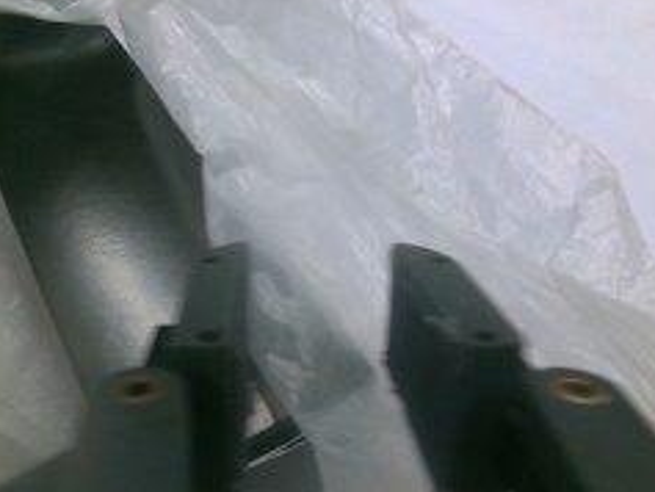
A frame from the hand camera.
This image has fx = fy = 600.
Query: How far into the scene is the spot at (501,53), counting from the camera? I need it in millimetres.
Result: 276 millimetres
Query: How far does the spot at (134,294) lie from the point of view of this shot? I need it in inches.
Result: 4.5 inches
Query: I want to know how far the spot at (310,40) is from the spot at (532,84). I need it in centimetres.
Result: 9.8 centimetres
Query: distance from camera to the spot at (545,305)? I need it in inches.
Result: 7.5 inches
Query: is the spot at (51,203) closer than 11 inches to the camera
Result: yes
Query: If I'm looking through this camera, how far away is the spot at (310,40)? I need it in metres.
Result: 0.276 metres
